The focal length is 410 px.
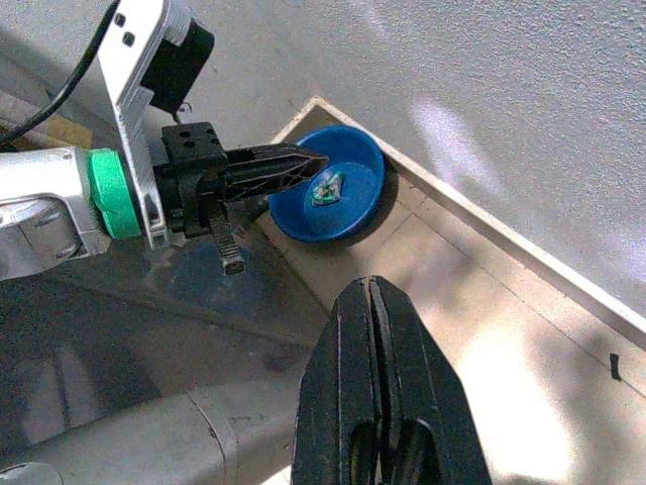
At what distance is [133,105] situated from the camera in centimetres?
18.9

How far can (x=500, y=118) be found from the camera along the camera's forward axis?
418 millimetres

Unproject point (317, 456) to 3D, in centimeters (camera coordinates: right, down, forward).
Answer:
(-0.1, 3.4, 6.4)

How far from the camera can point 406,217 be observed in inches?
36.70

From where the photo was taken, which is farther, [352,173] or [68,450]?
[352,173]

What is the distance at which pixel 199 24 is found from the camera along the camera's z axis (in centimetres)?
19.2

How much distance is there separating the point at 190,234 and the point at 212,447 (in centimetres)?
15.5

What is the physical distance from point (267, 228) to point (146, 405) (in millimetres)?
840

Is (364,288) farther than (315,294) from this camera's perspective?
No

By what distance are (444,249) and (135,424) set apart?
0.71 metres

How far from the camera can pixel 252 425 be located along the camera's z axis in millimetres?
327

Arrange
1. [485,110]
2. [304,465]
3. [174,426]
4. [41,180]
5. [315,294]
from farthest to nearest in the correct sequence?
[315,294]
[485,110]
[174,426]
[41,180]
[304,465]

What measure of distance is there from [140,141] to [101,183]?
1.38 inches

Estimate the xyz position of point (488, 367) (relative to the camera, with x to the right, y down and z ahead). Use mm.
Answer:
(305, 239, 746)

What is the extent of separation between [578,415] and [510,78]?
58.9cm

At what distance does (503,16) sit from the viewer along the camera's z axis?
11.49 inches

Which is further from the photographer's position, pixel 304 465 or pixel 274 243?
pixel 274 243

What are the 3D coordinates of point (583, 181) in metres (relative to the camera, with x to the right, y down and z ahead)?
(0.255, -0.055, 0.393)

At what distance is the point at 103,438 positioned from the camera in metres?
0.26

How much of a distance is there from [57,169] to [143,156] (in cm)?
4.5

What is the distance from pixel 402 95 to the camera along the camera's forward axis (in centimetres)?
58.2

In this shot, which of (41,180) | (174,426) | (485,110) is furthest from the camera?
(485,110)

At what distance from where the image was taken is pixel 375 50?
520 mm
